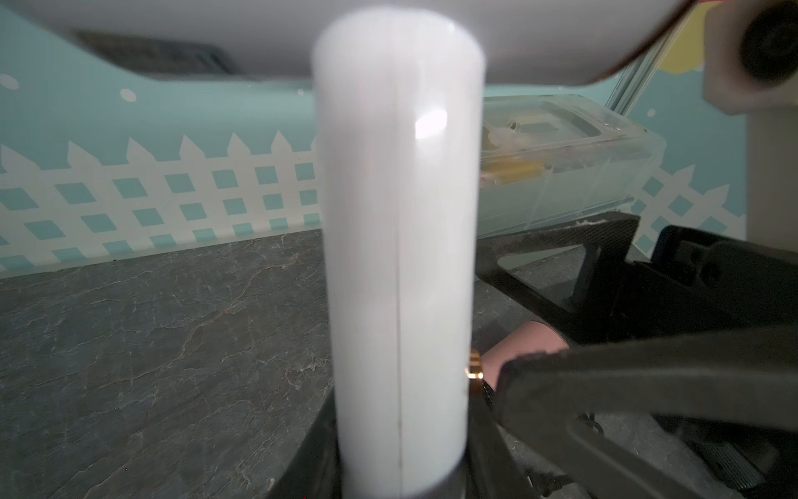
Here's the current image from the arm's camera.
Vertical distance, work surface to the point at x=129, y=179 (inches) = 4
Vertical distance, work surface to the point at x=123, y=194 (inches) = 3
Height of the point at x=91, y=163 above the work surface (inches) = 5
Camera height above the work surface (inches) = 14
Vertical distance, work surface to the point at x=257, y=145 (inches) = 5
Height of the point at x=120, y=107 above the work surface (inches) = 8
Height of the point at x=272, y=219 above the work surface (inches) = 0
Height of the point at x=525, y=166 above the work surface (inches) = 8
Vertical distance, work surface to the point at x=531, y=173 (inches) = 8
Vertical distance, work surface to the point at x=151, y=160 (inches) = 5
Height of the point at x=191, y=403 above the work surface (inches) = 0
